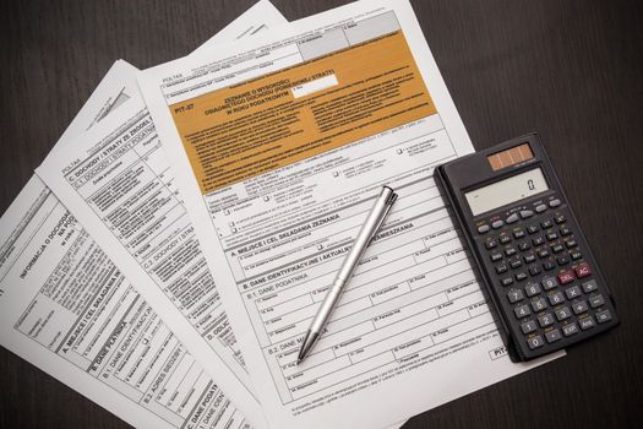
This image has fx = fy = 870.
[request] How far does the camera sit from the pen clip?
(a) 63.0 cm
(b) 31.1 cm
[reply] (a) 63.0 cm
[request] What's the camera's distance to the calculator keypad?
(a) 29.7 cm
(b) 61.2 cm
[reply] (b) 61.2 cm
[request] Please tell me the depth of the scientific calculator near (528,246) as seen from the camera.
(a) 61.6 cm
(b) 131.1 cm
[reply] (a) 61.6 cm
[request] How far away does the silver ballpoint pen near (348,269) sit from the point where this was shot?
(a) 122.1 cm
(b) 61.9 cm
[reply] (b) 61.9 cm
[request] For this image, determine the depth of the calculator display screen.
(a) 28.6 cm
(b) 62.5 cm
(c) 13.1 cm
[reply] (b) 62.5 cm
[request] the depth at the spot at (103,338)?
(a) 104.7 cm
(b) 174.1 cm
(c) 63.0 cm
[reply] (c) 63.0 cm
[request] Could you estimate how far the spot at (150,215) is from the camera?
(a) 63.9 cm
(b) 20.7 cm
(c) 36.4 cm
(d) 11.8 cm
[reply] (a) 63.9 cm
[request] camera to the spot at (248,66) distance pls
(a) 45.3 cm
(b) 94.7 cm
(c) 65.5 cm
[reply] (c) 65.5 cm
